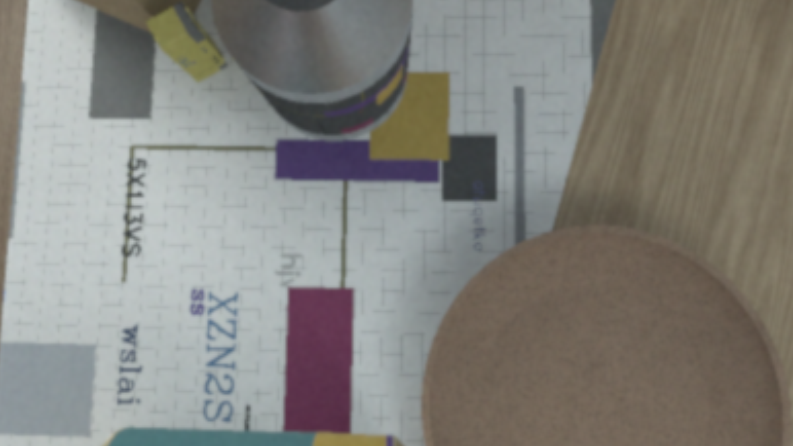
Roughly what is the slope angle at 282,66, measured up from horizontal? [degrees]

approx. 55°

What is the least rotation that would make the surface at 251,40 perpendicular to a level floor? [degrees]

approx. 35°

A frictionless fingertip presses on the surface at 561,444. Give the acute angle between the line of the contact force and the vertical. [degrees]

approx. 0°

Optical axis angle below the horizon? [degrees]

approx. 87°

